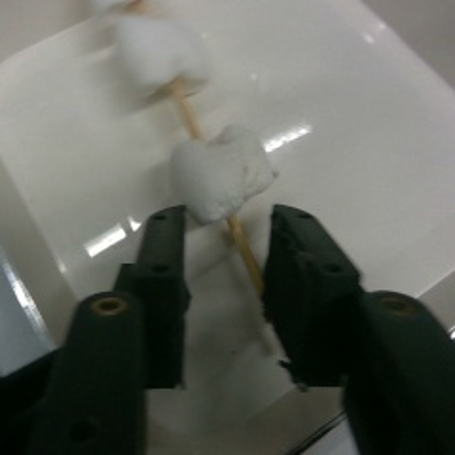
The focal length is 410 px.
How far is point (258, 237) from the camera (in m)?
0.115
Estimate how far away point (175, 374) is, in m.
0.070
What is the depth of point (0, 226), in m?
0.102
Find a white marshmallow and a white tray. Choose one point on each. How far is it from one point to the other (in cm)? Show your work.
White marshmallow: at (160, 48), depth ≈ 11.4 cm
White tray: at (408, 127), depth ≈ 12.8 cm
Offset in the image plane ≈ 7.9 cm
Depth offset = 12.8 - 11.4 = 1.4 cm
Straight-line distance = √(offset in the image plane² + depth offset²) = √(7.9² + 1.4²) = 8.0 cm
